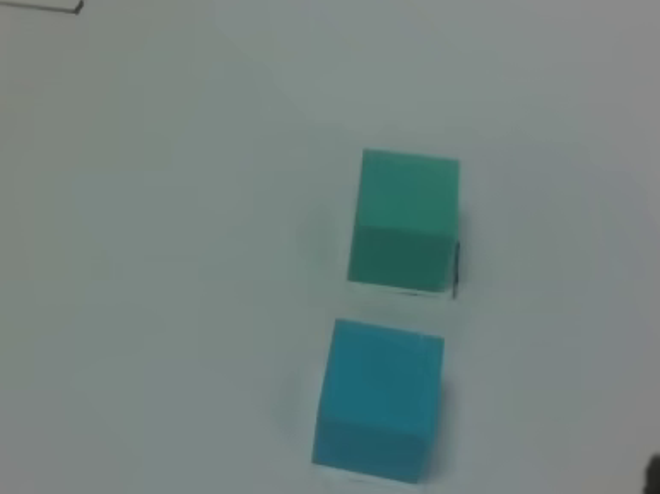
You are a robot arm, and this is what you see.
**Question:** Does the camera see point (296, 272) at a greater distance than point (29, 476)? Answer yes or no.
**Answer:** yes

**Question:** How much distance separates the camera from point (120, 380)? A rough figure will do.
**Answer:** around 396 mm

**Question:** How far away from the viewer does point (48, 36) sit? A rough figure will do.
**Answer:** around 516 mm

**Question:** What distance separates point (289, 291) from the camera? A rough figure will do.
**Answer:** around 430 mm

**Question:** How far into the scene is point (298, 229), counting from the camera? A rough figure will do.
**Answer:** around 451 mm

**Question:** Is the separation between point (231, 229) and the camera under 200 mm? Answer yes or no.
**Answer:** no

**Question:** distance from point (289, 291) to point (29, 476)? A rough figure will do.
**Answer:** around 127 mm

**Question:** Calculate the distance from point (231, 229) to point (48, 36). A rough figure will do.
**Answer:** around 155 mm

